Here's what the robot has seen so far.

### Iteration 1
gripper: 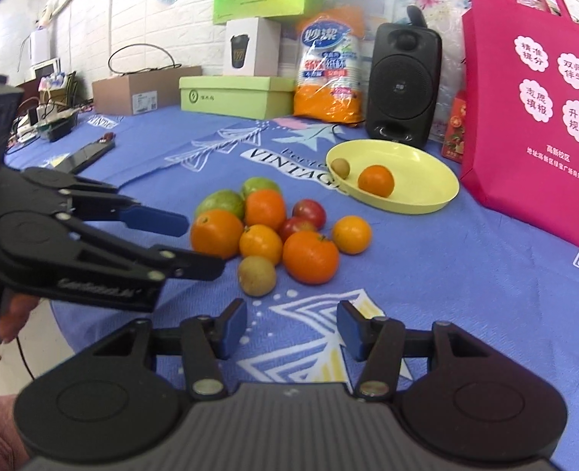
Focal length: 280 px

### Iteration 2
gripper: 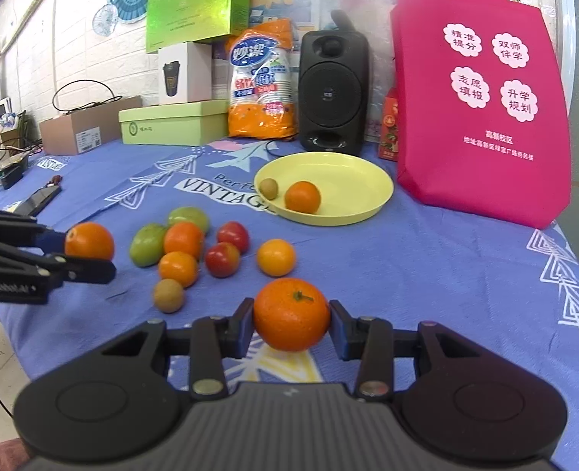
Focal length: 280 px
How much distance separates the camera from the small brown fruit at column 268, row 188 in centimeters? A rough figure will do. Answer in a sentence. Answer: The camera's distance to the small brown fruit at column 268, row 188 comes out to 35 cm.
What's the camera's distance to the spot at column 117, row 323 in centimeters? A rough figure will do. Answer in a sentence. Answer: The distance from the camera to the spot at column 117, row 323 is 19 cm.
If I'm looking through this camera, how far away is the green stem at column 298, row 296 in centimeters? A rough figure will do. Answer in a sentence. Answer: From the lens, the green stem at column 298, row 296 is about 12 cm away.
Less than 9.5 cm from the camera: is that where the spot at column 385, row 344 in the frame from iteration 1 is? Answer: Yep
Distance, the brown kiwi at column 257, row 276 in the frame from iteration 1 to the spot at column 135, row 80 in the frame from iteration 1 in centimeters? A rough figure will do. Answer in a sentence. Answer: The Euclidean distance from the brown kiwi at column 257, row 276 in the frame from iteration 1 to the spot at column 135, row 80 in the frame from iteration 1 measures 71 cm.
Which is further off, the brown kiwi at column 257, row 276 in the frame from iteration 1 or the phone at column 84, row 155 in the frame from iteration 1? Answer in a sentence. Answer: Seen from the camera, of the brown kiwi at column 257, row 276 in the frame from iteration 1 and the phone at column 84, row 155 in the frame from iteration 1 the further one is the phone.
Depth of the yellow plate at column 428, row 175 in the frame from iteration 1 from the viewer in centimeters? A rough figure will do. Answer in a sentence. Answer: The yellow plate at column 428, row 175 in the frame from iteration 1 appears at a camera distance of 38 cm.
